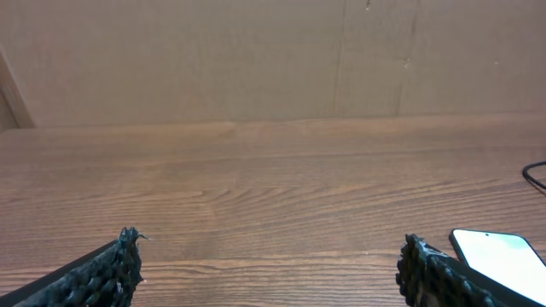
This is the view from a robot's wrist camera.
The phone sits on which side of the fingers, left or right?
right

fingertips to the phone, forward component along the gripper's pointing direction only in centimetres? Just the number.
14.1

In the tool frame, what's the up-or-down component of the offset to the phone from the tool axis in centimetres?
down 14.8

